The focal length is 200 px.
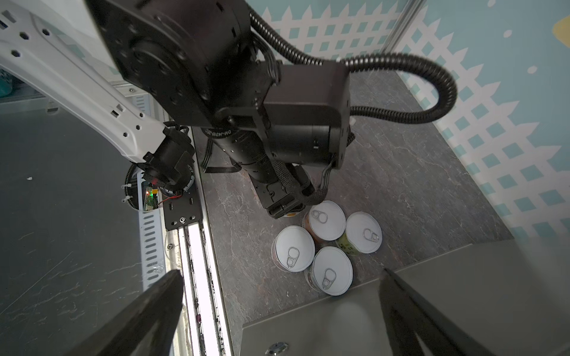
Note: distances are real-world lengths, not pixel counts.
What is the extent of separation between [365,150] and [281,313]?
41.9 centimetres

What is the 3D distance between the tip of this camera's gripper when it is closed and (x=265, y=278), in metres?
0.335

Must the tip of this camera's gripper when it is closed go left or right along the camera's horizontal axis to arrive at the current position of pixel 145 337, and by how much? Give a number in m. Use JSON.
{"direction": "left", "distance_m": 0.050}

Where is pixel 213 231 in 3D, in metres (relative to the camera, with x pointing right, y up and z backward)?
(-0.140, -0.120, -0.416)

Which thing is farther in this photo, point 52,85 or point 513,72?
point 513,72

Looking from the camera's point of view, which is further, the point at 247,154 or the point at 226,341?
the point at 226,341

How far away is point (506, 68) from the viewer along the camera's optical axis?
481mm

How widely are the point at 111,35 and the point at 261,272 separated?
39.1 centimetres

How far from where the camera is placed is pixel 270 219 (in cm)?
44.1

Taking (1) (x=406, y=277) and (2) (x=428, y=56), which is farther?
(2) (x=428, y=56)

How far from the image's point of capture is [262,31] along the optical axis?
0.485 feet

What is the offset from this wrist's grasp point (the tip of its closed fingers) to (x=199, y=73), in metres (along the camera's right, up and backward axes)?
(-0.045, 0.103, -0.021)

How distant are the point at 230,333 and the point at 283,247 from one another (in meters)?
0.167

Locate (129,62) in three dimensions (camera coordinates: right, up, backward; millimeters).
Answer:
(-90, 61, -119)

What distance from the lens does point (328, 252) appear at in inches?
14.62

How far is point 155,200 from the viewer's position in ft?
1.396

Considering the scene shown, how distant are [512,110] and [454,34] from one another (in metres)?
0.247

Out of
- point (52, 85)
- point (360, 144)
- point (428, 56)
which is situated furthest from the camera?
point (428, 56)

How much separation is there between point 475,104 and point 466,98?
28mm

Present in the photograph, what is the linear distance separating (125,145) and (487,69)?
814 mm

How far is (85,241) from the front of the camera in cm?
37.7

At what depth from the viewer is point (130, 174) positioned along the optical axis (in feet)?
1.415

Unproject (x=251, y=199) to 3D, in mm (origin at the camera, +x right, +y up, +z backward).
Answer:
(-67, -62, -454)

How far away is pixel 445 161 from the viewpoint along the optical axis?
572 mm

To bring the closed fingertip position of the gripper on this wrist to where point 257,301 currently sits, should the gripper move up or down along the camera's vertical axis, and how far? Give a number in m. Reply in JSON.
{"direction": "down", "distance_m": 0.182}

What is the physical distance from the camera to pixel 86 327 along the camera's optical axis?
32.9 centimetres

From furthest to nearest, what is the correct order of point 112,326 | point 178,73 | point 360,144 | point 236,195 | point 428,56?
1. point 428,56
2. point 360,144
3. point 236,195
4. point 178,73
5. point 112,326
